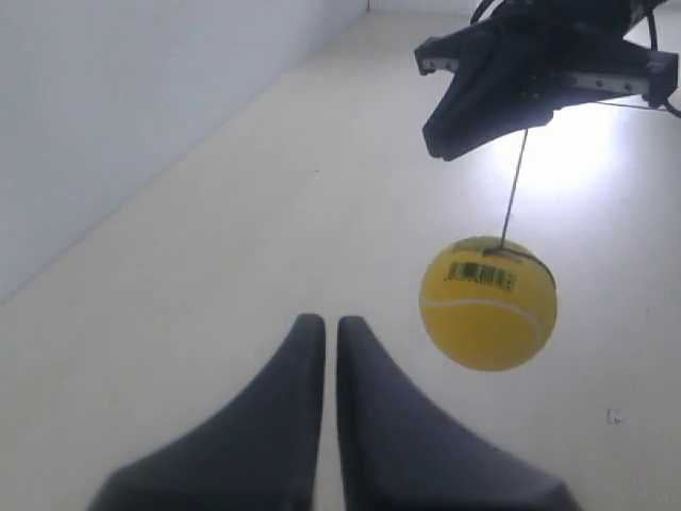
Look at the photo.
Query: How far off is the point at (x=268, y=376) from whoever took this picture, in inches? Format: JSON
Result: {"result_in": 3.4}
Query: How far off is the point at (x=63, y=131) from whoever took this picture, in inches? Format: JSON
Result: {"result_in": 18.6}
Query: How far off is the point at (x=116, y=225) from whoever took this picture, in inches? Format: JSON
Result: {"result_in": 21.2}
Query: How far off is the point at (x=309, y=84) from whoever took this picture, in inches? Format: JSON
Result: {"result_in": 32.6}
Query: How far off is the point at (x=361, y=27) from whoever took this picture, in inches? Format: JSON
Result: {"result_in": 42.2}
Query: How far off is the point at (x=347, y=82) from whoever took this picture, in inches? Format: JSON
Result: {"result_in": 32.7}
